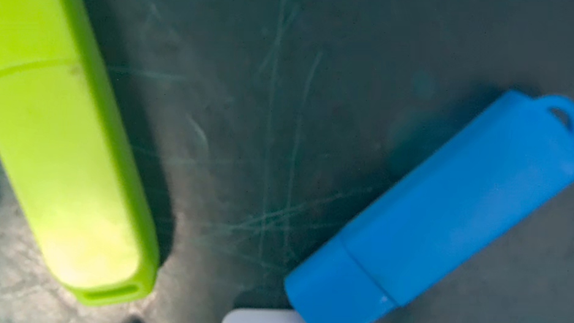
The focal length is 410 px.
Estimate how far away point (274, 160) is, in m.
0.076
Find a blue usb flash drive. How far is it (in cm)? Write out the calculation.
Location: (508, 160)
Edge pixels: (410, 173), (470, 255)
Span in the image = √((470 − 410)² + (255 − 173)²) = 102 px
Real span ≈ 1.7 cm
Distance from the camera = focal length × real span / span in the image = 410 × 1.7 / 102 = 6.8 cm
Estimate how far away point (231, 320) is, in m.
0.084
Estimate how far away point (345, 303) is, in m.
0.077
